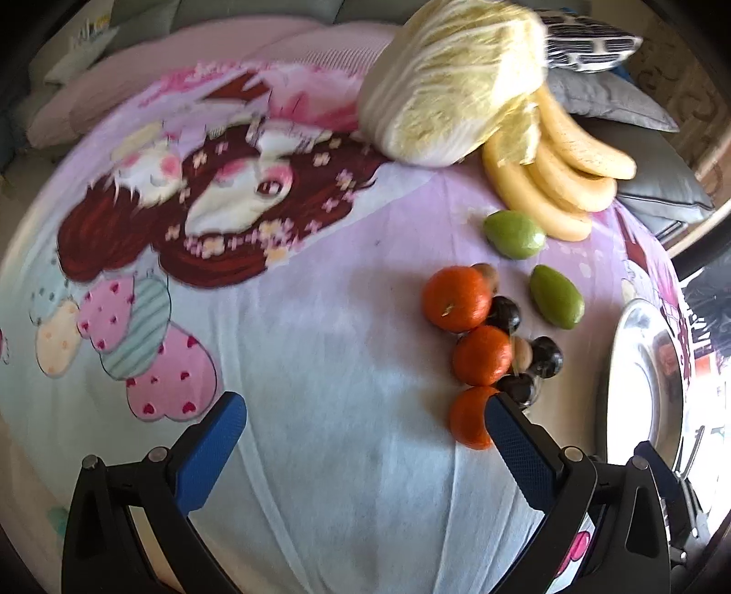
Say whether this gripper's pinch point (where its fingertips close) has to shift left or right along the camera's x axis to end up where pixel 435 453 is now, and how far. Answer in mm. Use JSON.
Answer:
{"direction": "right", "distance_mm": 41}

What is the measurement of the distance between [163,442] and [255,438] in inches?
2.35

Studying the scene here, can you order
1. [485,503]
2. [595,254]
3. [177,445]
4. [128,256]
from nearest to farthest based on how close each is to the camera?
[177,445]
[485,503]
[128,256]
[595,254]

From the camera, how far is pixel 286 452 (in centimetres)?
13.2

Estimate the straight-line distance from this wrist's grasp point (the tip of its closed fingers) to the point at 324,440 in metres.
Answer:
0.039

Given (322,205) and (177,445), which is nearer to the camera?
(177,445)

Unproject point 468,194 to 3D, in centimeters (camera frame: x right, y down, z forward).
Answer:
(9.0, -10.3, 21.5)

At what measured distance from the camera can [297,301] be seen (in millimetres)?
163

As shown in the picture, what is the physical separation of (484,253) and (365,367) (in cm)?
12.7

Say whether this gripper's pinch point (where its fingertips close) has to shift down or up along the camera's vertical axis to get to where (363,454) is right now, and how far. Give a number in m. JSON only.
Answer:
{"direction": "down", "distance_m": 0.041}

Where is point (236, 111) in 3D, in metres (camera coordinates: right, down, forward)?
(-0.133, -0.212, 0.213)

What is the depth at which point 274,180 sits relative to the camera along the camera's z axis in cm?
19.2

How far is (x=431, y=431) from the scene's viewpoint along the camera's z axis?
14.8 centimetres

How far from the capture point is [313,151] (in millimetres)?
209

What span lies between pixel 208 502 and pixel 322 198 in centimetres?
21.6

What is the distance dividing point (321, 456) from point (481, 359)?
10.2 centimetres

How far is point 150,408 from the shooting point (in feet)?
0.408

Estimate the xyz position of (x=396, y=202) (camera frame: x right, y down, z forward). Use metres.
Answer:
(0.024, -0.085, 0.200)

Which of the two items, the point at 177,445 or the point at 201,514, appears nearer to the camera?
the point at 177,445

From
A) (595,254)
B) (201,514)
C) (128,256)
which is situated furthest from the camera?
(595,254)

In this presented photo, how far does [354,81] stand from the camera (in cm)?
27.4

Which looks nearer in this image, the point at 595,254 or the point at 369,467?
the point at 369,467

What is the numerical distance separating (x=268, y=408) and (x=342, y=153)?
0.206m

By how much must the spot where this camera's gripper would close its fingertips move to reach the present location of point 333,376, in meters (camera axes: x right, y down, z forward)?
(-0.017, -0.001, 0.021)

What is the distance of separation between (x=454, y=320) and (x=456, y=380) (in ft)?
0.125

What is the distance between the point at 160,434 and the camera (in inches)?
4.74

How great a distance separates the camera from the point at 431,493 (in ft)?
0.440
